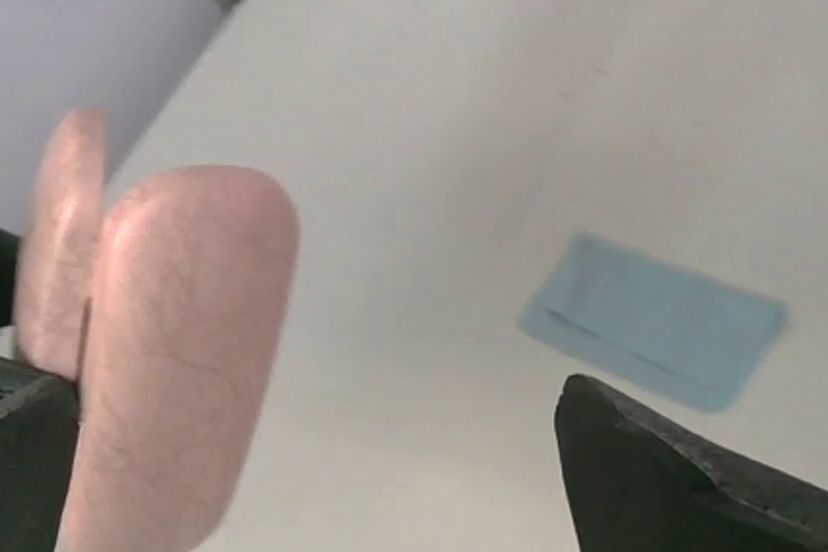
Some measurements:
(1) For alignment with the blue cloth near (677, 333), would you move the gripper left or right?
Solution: right
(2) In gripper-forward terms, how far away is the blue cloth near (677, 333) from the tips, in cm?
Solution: 19.9
